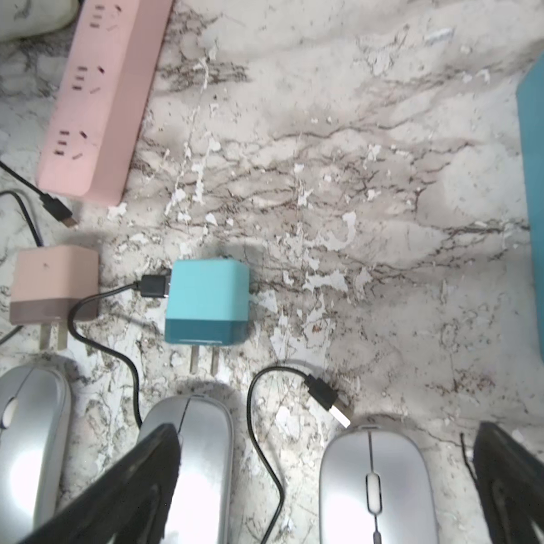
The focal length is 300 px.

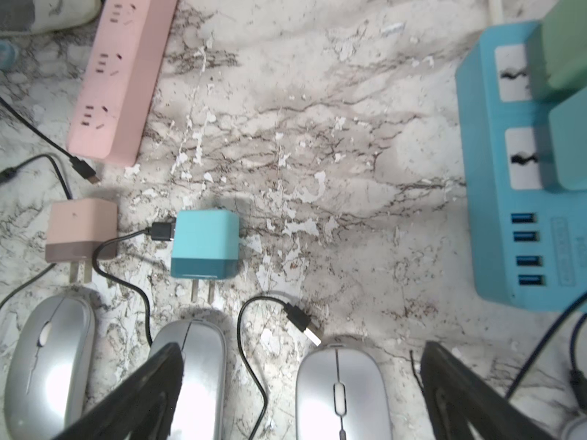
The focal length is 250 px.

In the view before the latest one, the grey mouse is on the left.
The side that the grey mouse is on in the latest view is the left.
